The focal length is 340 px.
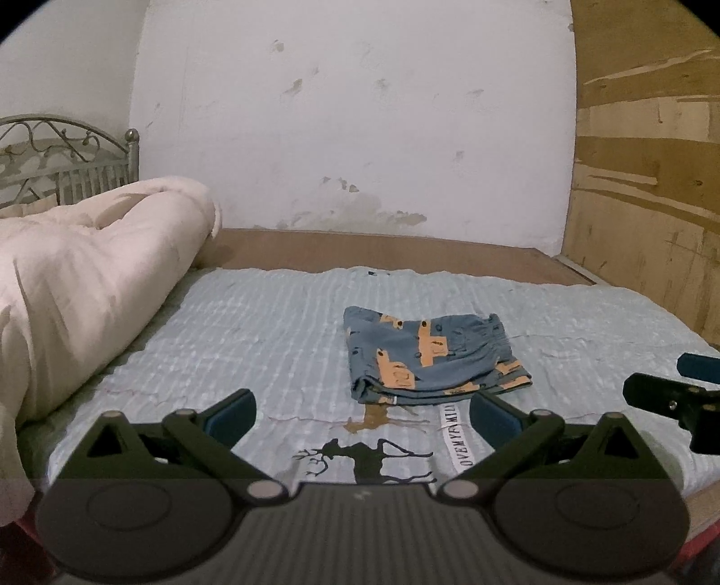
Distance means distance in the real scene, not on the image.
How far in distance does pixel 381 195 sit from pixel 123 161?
140.8 centimetres

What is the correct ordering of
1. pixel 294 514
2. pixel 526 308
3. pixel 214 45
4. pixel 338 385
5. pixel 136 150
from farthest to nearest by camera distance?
pixel 136 150 → pixel 214 45 → pixel 526 308 → pixel 338 385 → pixel 294 514

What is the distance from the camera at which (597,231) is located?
1.171 m

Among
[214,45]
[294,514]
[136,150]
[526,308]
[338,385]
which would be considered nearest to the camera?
[294,514]

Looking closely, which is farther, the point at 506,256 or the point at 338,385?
the point at 506,256

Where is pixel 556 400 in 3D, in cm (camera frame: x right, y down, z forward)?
(23.4, 10.8, 34.7)

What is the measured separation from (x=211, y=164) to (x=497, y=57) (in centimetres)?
150.6

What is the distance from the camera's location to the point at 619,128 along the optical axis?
35.70 inches

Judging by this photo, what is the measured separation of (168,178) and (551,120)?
165.2 cm

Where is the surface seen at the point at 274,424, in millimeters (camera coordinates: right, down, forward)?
(-90, 114, 312)

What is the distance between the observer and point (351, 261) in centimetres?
107.2

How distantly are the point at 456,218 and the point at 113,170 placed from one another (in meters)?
1.769

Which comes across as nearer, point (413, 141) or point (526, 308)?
point (526, 308)

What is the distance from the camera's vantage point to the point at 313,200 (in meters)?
1.488

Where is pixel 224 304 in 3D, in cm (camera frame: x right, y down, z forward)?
(-26.5, -1.3, 59.3)

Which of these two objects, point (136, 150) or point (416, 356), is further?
point (136, 150)

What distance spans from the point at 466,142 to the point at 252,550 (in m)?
1.614

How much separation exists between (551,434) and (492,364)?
1.028 ft

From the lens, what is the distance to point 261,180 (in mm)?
1455

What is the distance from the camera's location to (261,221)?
60.45 inches

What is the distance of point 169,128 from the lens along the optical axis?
133.5 centimetres

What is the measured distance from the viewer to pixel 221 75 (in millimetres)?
1230

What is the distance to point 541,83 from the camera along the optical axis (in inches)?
46.52
